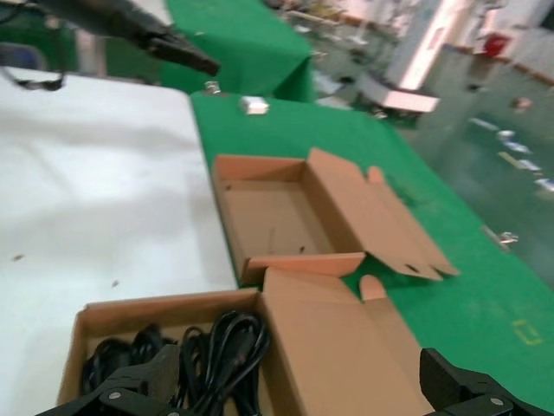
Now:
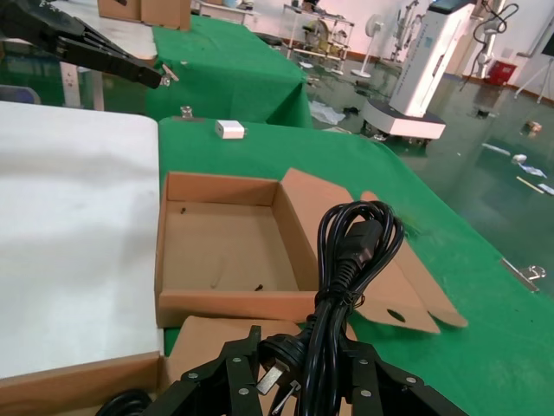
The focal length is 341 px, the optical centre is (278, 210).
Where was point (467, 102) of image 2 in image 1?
[459, 75]
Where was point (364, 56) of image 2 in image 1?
[360, 21]
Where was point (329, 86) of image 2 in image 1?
[325, 52]
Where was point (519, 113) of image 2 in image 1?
[509, 87]
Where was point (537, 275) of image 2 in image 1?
[509, 239]
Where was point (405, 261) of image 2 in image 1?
[409, 226]
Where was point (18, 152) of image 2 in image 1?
[81, 124]
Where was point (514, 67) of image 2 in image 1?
[510, 39]
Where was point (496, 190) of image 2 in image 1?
[481, 164]
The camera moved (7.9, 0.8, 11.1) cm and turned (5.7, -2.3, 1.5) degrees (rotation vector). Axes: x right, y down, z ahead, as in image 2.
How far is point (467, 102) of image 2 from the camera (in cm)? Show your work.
Same point in image 1: (459, 75)
Lens distortion: small
Corrected for the turn = (459, 75) rotated by (-5.7, 2.3, -1.5) degrees = (467, 106)
Parallax in y = 106 - 102 = 4 px, too small to triangulate
Depth by eye ≈ 552.5 cm
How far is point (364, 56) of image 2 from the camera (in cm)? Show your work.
Same point in image 1: (360, 21)
Lens distortion: small
Corrected for the turn = (360, 21) rotated by (-5.7, 2.3, -1.5) degrees = (366, 59)
Parallax in y = 59 - 56 = 3 px, too small to triangulate
Depth by eye ≈ 610.5 cm
